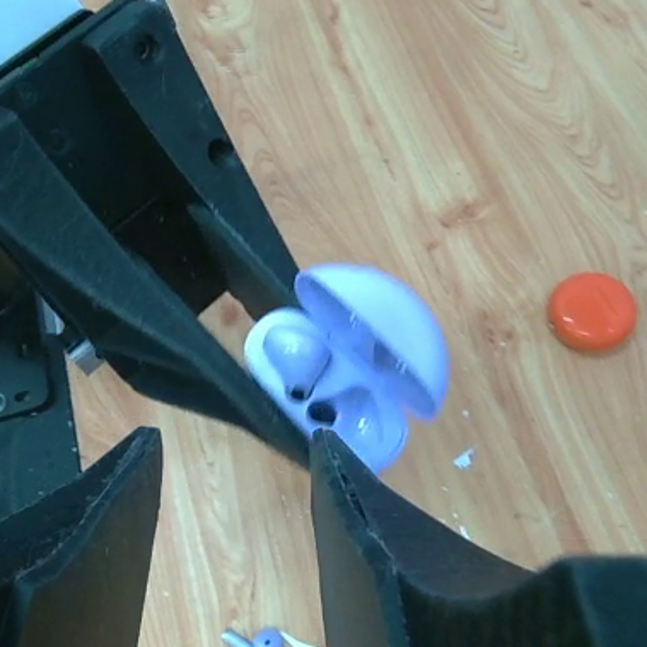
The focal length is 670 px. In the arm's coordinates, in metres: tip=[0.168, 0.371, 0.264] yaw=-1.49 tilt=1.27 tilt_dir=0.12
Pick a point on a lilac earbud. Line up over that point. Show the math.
Lilac earbud: at (265, 646)
Where the gripper would land: (304, 566)
Error right in the picture ≈ -0.021 m
Error up in the picture ≈ -0.042 m
Picture right, in the arm's axes = (cos(yaw), sin(yaw)) = (cos(-1.49), sin(-1.49)) = (0.081, -0.997)
Picture up, in the arm's axes = (-sin(yaw), cos(yaw)) = (0.997, 0.081)
Move = error right · picture right + error up · picture up = -0.021 · (0.081, -0.997) + (-0.042) · (0.997, 0.081) = (-0.044, 0.018) m
Goal = tip + move = (0.168, 0.371) + (-0.044, 0.018) = (0.124, 0.389) m
Distance to move = √((-0.044)² + 0.018²) = 0.048 m
Already lined up (within 0.02 m)? 0.048 ≥ 0.02, so no
